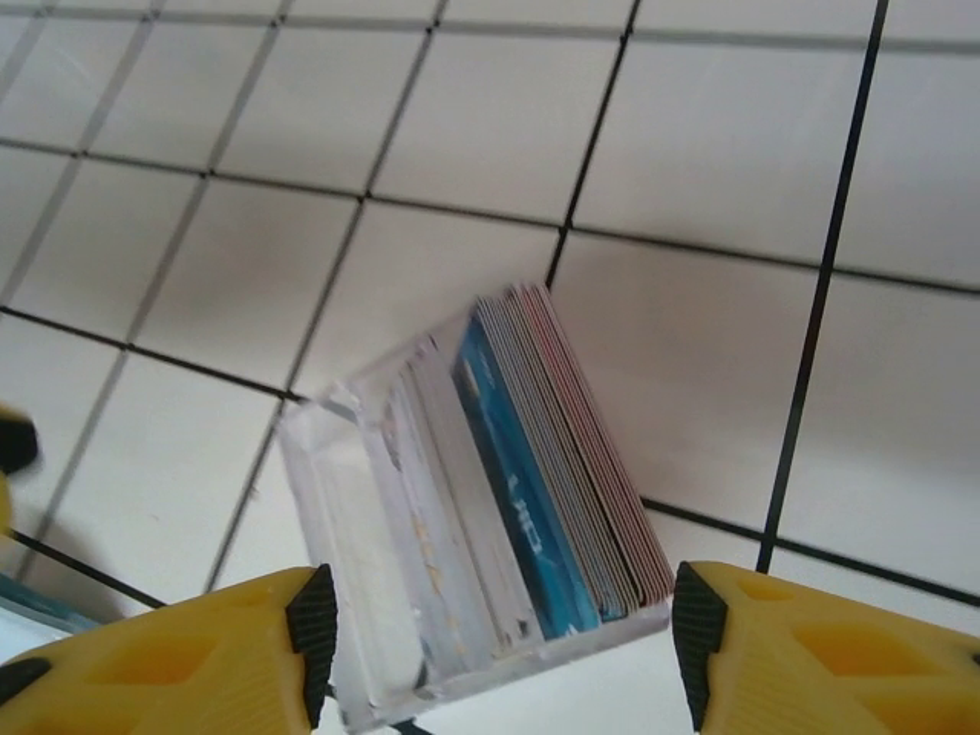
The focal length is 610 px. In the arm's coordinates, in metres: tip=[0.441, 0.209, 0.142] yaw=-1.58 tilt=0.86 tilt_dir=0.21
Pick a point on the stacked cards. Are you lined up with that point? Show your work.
Stacked cards: pixel (536, 475)
Going straight down, the gripper lands at: (561, 599)
Gap right in the image ≈ -0.003 m
Gap up in the image ≈ 0.029 m
Image right, in the arm's axes = (cos(yaw), sin(yaw)) = (cos(-1.58), sin(-1.58)) = (-0.009, -1.000)
Image up, in the arm's axes = (-sin(yaw), cos(yaw)) = (1.000, -0.009)
Move = gap right · image right + gap up · image up = -0.003 · (-0.009, -1.000) + 0.029 · (1.000, -0.009) = (0.029, 0.003) m
New position = tip + move = (0.441, 0.209) + (0.029, 0.003) = (0.470, 0.212) m
Length of the move = √(0.029² + 0.003²) = 0.029 m
Lined up (within 0.02 m)? 0.029 ≥ 0.02, so no
